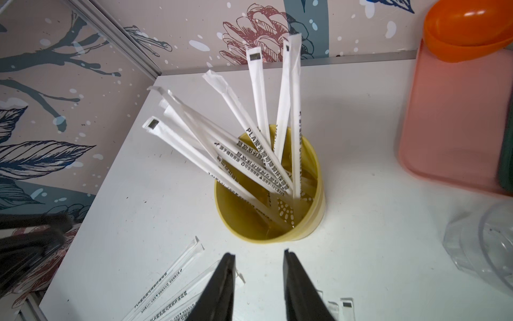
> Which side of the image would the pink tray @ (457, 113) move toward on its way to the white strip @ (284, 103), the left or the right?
Left.
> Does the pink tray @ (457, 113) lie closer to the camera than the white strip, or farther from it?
Farther.
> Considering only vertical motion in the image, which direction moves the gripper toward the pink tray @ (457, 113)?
Up.
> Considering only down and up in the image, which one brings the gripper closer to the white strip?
Up.
